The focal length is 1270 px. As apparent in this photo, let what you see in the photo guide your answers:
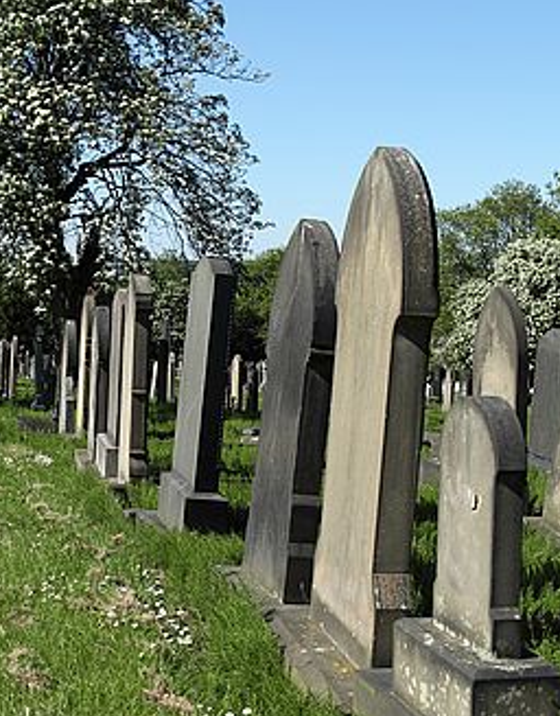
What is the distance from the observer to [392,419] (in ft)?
17.9

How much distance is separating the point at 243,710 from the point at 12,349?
2870cm

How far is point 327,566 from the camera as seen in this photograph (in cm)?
619

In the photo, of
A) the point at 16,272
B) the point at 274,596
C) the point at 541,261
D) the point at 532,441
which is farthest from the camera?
the point at 541,261

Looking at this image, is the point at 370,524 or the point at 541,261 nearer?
the point at 370,524

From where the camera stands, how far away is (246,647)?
5911mm

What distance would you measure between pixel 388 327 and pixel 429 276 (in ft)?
0.95

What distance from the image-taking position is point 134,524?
9.55 m

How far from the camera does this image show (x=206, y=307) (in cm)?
956

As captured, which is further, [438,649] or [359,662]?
[359,662]

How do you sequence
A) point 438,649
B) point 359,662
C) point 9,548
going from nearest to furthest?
point 438,649 → point 359,662 → point 9,548

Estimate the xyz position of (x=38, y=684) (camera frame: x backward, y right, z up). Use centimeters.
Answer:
(-534, -103, -139)

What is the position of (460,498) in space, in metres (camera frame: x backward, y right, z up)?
(-4.83, 0.69, -0.53)

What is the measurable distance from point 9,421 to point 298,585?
1340 centimetres

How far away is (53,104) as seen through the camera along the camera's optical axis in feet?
74.8

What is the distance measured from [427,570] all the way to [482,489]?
8.71 feet

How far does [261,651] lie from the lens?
232 inches

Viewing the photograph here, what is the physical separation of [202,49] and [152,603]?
19.3 m

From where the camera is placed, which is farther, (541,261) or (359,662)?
(541,261)

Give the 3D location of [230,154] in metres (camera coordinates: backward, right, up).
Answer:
(-24.48, -0.94, 3.86)

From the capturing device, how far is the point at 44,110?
22263 mm

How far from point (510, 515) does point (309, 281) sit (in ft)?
8.67

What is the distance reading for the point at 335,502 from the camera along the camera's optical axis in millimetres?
6203
